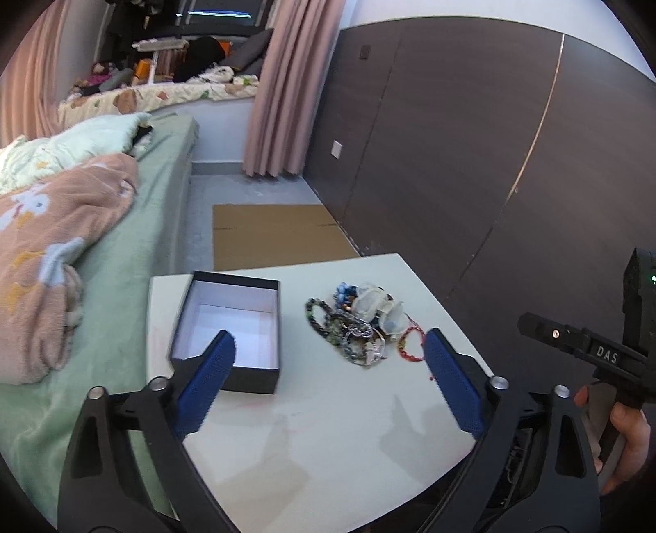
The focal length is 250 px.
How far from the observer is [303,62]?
1.196 meters

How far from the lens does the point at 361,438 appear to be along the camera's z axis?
0.220m

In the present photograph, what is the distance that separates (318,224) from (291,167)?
0.603m

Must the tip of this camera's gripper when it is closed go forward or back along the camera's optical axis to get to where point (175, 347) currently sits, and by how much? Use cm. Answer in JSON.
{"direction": "forward", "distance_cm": 7.0}

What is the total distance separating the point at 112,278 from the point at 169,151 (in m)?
0.617

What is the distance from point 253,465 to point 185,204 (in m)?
1.087

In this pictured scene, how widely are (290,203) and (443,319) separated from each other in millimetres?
1304

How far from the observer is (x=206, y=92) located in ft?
3.935

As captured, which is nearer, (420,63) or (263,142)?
(420,63)

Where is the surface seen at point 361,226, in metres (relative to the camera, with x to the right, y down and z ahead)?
(0.165, -0.179, 1.243)

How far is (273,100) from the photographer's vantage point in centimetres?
130.3

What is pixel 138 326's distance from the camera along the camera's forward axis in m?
0.250

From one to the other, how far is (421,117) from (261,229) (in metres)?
0.905

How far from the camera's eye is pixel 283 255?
113.2cm

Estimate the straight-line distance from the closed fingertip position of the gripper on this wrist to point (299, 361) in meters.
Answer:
0.176

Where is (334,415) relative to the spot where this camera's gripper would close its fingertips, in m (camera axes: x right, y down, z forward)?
(0.007, 0.130, 0.107)

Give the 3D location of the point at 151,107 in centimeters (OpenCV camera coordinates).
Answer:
(-112.8, -99.0, 107.7)

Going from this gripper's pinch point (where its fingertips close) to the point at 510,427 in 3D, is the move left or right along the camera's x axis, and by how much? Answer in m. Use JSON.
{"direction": "right", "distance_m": 0.049}

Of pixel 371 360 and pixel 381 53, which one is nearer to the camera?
pixel 371 360

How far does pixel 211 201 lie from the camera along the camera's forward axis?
4.371 feet

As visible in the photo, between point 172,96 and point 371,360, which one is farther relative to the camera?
point 172,96

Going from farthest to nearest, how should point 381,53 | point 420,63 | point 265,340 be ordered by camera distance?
point 381,53, point 420,63, point 265,340

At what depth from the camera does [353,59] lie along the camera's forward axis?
111.6 cm

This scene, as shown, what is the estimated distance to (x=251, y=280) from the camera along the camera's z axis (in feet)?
0.936

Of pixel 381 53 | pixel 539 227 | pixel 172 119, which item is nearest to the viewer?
pixel 539 227

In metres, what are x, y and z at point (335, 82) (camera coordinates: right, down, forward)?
(0.045, -1.164, 1.324)

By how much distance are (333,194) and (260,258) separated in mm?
638
